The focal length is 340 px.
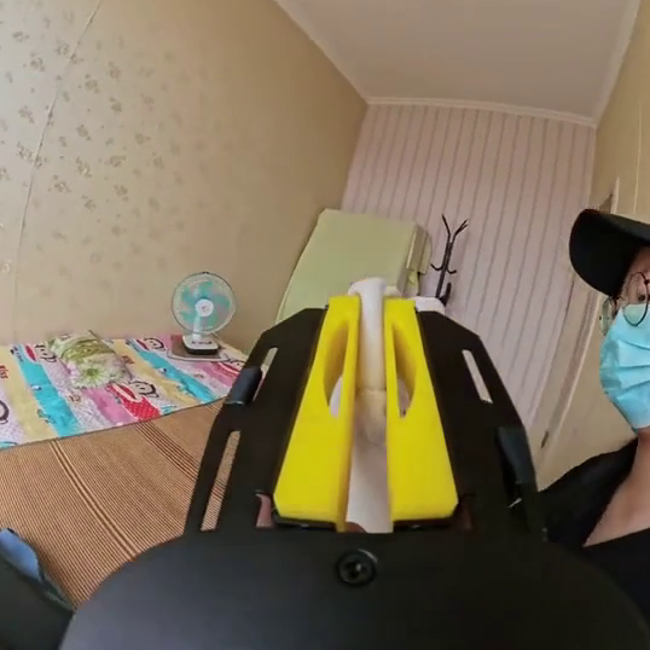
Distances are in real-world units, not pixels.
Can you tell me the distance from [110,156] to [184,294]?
2.879ft

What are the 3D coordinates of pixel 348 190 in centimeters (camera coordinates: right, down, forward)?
(21.1, -132.7, 321.4)

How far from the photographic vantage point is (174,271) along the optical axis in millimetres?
2041

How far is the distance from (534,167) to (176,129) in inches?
110.42

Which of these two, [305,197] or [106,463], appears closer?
[106,463]

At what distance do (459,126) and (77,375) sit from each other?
343.2 cm

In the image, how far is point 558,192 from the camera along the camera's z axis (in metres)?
2.31

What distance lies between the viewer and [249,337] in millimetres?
2609

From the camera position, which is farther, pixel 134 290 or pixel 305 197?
pixel 305 197

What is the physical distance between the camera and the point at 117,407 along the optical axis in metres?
1.17

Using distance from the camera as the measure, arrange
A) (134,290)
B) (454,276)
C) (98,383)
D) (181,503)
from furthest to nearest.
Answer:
(454,276) → (134,290) → (98,383) → (181,503)

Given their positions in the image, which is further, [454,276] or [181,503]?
[454,276]

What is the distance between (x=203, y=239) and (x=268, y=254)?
58.8cm

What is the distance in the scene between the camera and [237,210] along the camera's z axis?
7.553 ft

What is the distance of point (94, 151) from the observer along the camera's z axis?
1432 millimetres

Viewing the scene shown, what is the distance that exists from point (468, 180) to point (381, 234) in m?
0.97

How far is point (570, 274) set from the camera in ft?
7.25

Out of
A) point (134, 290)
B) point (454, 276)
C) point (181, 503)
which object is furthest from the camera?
point (454, 276)

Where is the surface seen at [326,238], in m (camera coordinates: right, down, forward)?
(0.006, -0.726, 2.836)

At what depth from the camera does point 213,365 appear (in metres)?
1.87

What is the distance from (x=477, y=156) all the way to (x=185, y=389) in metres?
2.93

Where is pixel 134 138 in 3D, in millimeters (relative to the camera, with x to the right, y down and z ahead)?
(-1087, -995, 1577)

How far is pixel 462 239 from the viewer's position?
2.71 meters
